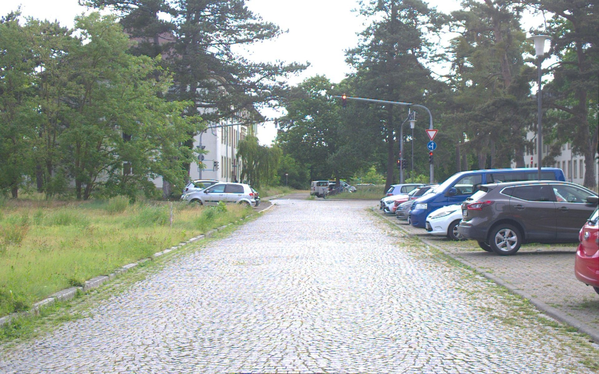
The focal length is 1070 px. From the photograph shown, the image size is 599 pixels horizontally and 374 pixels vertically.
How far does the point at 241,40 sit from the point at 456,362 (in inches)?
2732

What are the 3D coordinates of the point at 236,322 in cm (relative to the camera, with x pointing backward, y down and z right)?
(-1181, 153, -68)

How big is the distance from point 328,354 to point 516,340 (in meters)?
2.26

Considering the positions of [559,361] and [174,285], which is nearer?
[559,361]

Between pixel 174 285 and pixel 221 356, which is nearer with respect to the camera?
pixel 221 356

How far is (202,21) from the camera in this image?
74513mm

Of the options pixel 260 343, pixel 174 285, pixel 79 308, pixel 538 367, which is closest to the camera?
pixel 538 367

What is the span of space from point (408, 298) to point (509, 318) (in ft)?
5.91

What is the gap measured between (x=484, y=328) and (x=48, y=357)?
14.9 feet

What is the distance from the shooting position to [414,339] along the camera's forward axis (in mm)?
10452

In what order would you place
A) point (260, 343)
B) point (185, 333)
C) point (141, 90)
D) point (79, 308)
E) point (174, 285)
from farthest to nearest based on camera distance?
point (141, 90)
point (174, 285)
point (79, 308)
point (185, 333)
point (260, 343)

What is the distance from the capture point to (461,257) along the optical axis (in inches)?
912

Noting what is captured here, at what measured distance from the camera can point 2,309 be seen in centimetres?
1214

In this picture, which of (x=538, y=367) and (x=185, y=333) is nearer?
(x=538, y=367)

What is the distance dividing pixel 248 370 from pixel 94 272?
8.51 meters

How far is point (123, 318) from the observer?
41.9 feet

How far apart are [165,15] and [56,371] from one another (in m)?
68.5

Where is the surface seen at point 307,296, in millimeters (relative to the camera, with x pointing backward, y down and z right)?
(-14317, 1514, 139)

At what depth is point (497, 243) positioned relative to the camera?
75.7 feet

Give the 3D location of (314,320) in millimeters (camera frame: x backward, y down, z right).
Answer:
(-11833, 1507, 192)

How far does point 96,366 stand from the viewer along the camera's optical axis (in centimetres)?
933

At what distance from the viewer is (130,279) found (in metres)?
17.9

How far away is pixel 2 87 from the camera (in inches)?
2199
